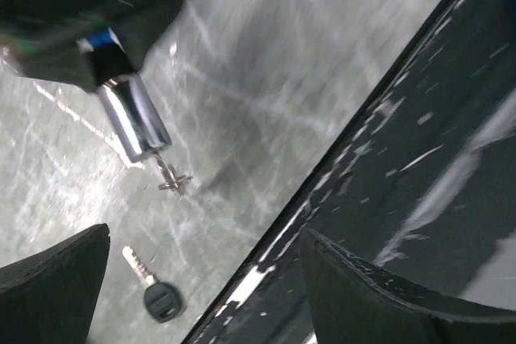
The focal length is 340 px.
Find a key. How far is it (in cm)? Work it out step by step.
Position in the image: (163, 301)
Opposite edges: (130, 247), (173, 318)
Size in the image = √((173 − 130)² + (318 − 247)²) = 83 px
Actual size ≈ 6.2 cm
Depth = focal length × actual size ÷ size in the image = 340 × 6.2 ÷ 83 = 25.4 cm
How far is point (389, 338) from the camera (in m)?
0.07
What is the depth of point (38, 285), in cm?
9.1
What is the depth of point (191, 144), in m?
0.25
